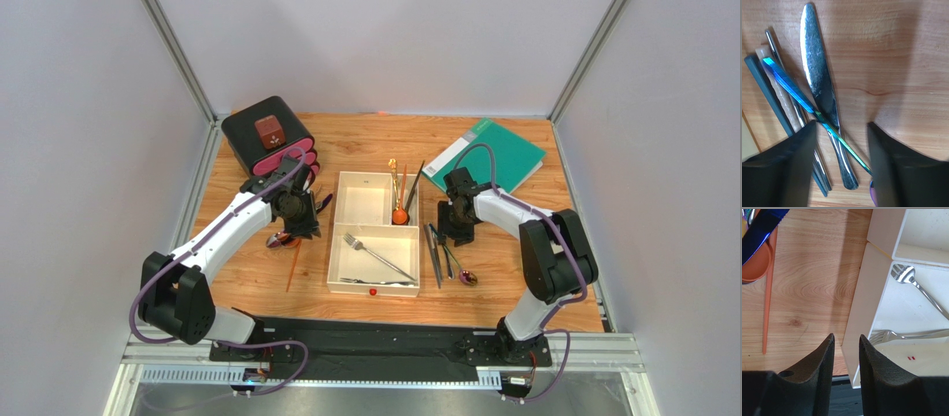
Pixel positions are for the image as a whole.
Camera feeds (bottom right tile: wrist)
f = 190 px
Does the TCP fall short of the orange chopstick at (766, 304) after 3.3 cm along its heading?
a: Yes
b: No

a

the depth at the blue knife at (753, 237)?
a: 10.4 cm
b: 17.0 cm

b

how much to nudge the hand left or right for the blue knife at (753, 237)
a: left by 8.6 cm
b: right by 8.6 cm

a

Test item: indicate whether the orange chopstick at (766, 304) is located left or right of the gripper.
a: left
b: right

a

